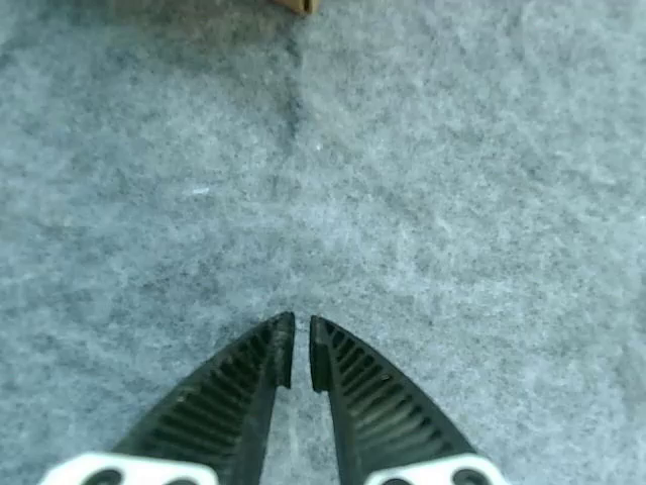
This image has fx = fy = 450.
[INFO] distance from camera to the spot at pixel (183,258) (centimeters): 13.1
[INFO] sensor-to-spot at pixel (110,157) distance (centimeters): 13.4
[INFO] the spot at pixel (360,14) observed depth (centimeters): 14.7
[INFO] the spot at pixel (187,81) camera depth (centimeters): 13.9
[INFO] real distance the spot at pixel (187,81) to the spot at pixel (141,70) (centimeters): 1.4
[INFO] the spot at pixel (141,70) z distance from camera (centimeters): 13.8
